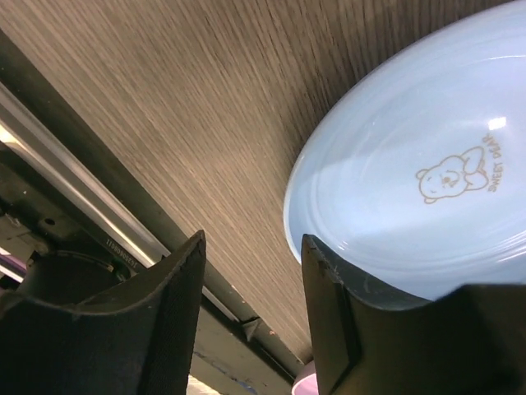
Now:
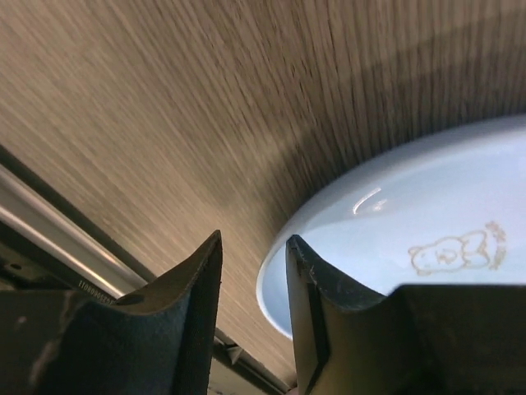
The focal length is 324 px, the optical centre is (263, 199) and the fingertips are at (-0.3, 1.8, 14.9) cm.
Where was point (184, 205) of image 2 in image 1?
[213, 140]
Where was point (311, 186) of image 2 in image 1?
[326, 106]
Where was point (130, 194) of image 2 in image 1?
[164, 132]
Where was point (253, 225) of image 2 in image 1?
[275, 158]
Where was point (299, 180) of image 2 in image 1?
[317, 103]
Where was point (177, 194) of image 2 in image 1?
[208, 128]
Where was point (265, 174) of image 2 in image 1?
[288, 99]
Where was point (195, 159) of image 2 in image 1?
[225, 87]
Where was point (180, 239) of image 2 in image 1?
[206, 182]
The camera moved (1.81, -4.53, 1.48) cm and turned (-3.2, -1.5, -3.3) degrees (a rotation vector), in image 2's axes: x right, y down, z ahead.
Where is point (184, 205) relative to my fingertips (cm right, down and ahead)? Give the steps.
In image 1: (213, 140)
Lens distortion: small
Without the rotation = (213, 140) rotated by (3.2, 1.5, 3.3) degrees = (225, 119)
Parallax in y = 119 - 205 = -86 px
Pixels from centre = 119 - 199 = -80 px
Depth = (focal length * move down - pixels from centre * move ahead) / parallax = (324 * (-4.53) - (-80) * 1.48) / (-86) = (-1467.72 - (-118.4)) / (-86) = -1349.32 / (-86) = 15.7 cm
Right of the camera = (x - centre x) * depth / focal length = (184 - 263) * 15.7 / 324 = -3.8 cm
Down from the camera = (y - centre y) * depth / focal length = (205 - 199) * 15.7 / 324 = 0.3 cm
From the fingertips = (right, down, depth) - fingertips = (-3.8, 0.3, 15.7) - (-0.3, 1.8, 14.9) = (-3.5, -1.5, 0.8) cm
Between the fingers? no
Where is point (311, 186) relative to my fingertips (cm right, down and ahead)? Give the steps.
In image 1: (326, 106)
Lens distortion: small
Without the rotation = (326, 106) rotated by (3.2, 1.5, 3.3) degrees = (342, 90)
Parallax in y = 90 - 186 = -96 px
Pixels from centre = 90 - 199 = -109 px
Depth = (focal length * move down - pixels from centre * move ahead) / parallax = (324 * (-4.53) - (-109) * 1.48) / (-96) = (-1467.72 - (-161.32)) / (-96) = -1306.4 / (-96) = 13.6 cm
Right of the camera = (x - centre x) * depth / focal length = (311 - 263) * 13.6 / 324 = 2.0 cm
Down from the camera = (y - centre y) * depth / focal length = (186 - 199) * 13.6 / 324 = -0.5 cm
From the fingertips = (right, down, depth) - fingertips = (2.0, -0.5, 13.6) - (-0.3, 1.8, 14.9) = (2.3, -2.3, -1.3) cm
Between the fingers? no
